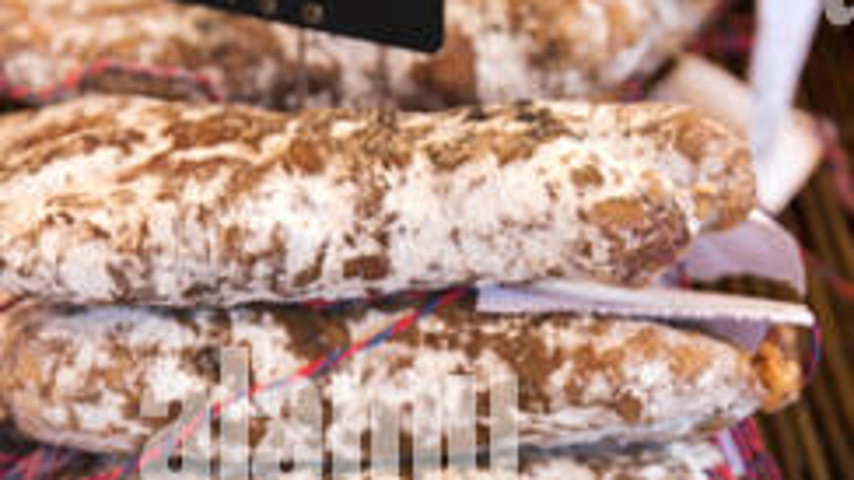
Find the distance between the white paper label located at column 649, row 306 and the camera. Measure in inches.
22.2 in
